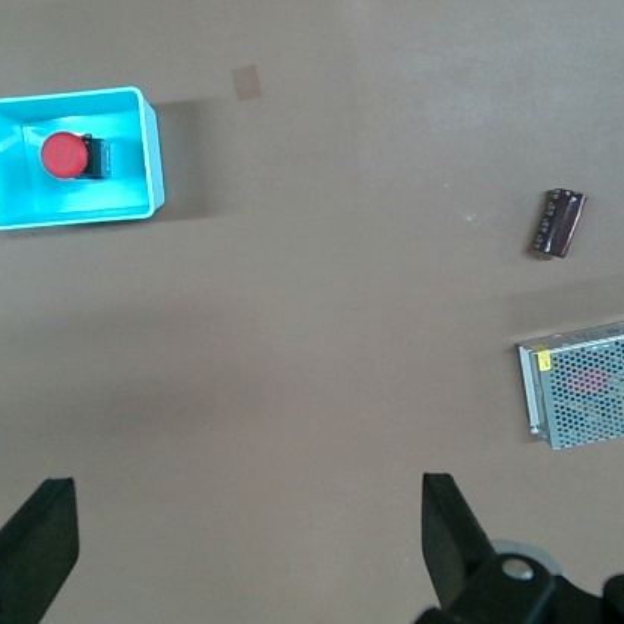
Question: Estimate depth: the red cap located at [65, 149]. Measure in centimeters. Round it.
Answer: 48 cm

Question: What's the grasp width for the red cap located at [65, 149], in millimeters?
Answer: 37 mm

